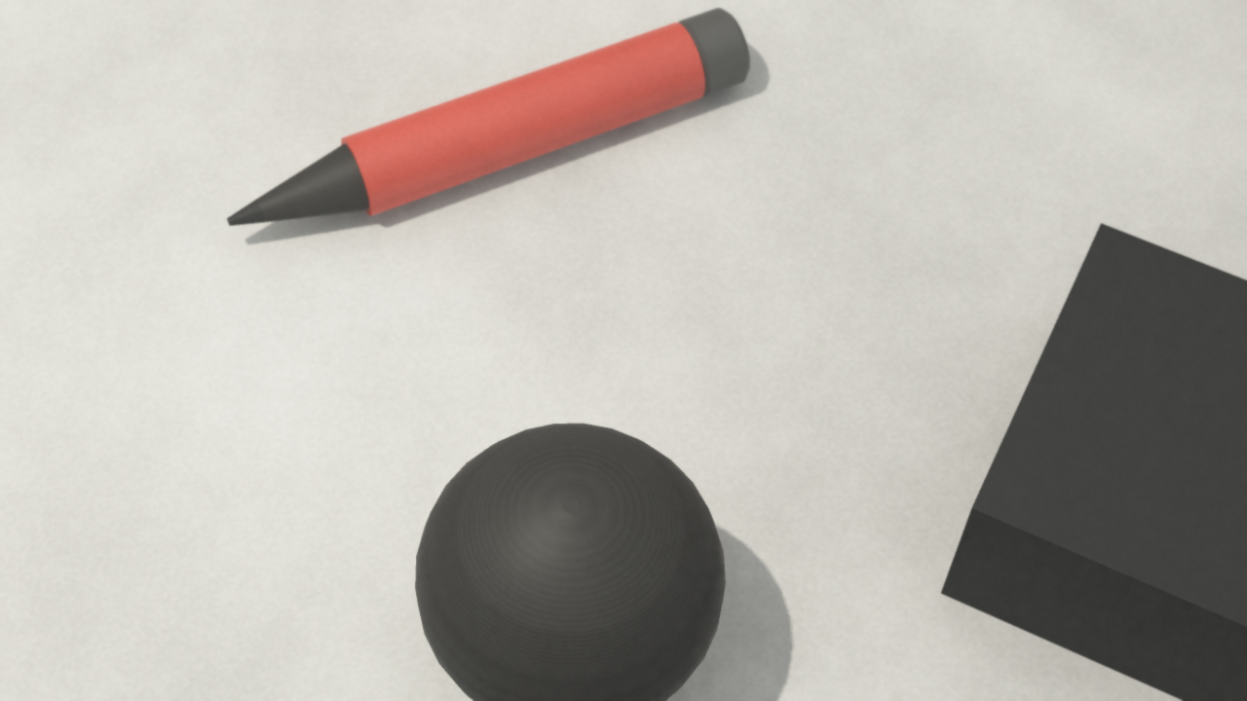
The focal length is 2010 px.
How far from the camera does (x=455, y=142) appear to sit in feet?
1.004

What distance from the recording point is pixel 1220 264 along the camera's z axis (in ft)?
1.022

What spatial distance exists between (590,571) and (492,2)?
131 millimetres

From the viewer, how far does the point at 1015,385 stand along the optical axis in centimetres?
29.9

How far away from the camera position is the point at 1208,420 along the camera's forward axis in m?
0.266

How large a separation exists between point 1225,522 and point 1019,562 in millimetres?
27

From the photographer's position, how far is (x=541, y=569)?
23.9 centimetres

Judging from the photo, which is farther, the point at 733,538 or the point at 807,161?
the point at 807,161

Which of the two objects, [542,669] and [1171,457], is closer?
[542,669]

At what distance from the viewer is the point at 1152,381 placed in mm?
269

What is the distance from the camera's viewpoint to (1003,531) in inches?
10.21

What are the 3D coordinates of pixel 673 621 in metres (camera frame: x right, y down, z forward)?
(0.006, 0.033, 0.244)

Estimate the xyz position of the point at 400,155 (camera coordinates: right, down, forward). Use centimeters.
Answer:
(-3.4, -3.0, 30.4)

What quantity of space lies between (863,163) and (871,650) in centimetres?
8.4

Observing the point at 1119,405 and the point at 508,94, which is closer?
the point at 1119,405

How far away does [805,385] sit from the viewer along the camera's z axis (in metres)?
0.298
